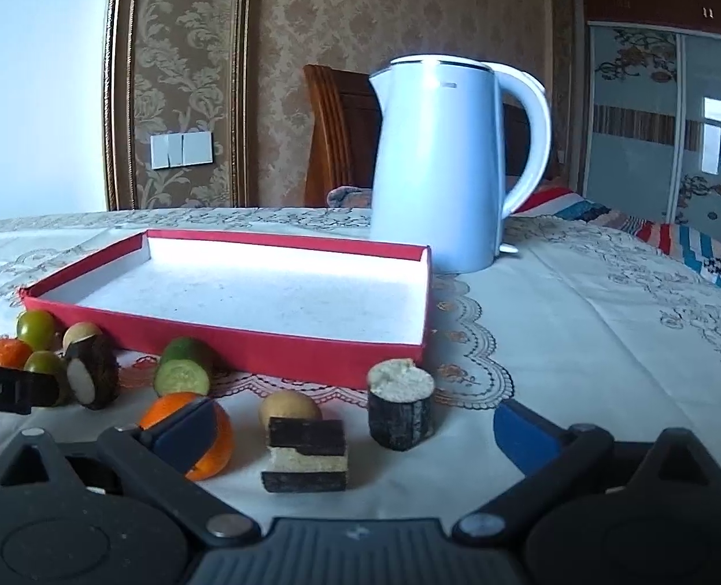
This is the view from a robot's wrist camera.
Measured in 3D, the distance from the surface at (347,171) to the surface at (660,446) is 130.0 cm.
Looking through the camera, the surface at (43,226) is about 62.3 cm away.
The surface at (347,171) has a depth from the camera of 130.0 cm.
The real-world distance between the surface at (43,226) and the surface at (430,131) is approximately 68.2 cm.
